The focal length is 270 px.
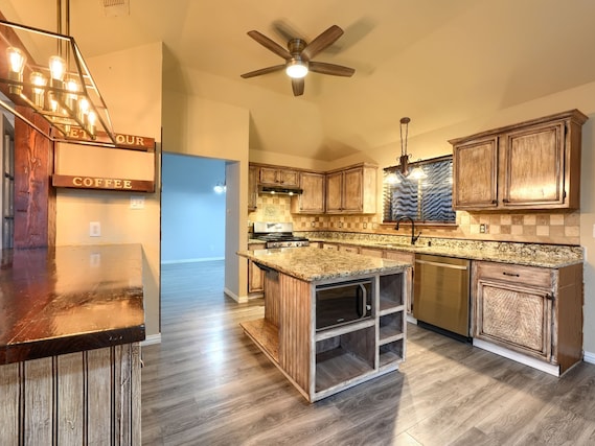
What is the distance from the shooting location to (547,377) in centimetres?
222

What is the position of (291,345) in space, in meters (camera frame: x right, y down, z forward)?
(-0.05, 0.95, 2.09)

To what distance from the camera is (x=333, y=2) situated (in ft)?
7.82

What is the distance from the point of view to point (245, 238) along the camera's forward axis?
4083 mm

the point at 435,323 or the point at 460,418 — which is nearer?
the point at 460,418

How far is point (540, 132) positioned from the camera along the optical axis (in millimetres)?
2492

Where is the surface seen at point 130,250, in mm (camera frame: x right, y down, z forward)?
(-1392, 226, 2255)

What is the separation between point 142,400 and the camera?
1.95 meters

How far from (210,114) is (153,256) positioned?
220 centimetres

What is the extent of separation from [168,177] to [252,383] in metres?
6.60

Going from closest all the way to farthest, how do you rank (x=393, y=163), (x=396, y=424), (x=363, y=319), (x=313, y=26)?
(x=396, y=424), (x=363, y=319), (x=313, y=26), (x=393, y=163)

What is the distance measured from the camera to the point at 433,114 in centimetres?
356

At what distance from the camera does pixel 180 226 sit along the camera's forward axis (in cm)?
752

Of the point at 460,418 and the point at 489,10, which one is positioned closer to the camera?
the point at 460,418

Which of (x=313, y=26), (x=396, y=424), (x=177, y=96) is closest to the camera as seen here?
(x=396, y=424)

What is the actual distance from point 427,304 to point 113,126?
3.81 metres

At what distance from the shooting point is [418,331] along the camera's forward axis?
3130 millimetres

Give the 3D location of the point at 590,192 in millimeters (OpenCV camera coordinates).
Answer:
(2690, -279, 2462)

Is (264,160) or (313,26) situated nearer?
(313,26)

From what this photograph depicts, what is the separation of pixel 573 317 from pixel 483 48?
261 cm

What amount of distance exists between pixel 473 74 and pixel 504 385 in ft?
9.77

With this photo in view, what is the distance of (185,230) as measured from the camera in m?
7.62

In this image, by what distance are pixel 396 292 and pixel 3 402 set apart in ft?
7.67
